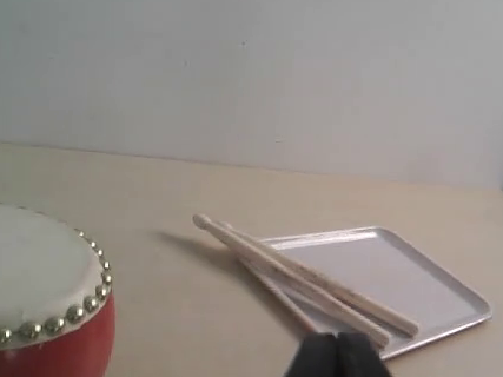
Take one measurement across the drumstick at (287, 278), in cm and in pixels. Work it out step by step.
Real size ≈ 22.6 cm
Endpoints: (193, 218), (388, 342)
Apparent size = √((388 − 193)² + (342 − 218)²) = 231 px
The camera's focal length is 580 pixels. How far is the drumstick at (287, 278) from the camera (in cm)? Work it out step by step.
Depth = focal length × real size / apparent size = 580 × 22.6 / 231 = 56.7 cm
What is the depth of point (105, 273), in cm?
31.7
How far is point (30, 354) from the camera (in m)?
0.27
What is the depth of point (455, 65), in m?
0.92
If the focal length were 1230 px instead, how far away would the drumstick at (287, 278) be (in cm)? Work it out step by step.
Depth = focal length × real size / apparent size = 1230 × 22.6 / 231 = 120.3 cm
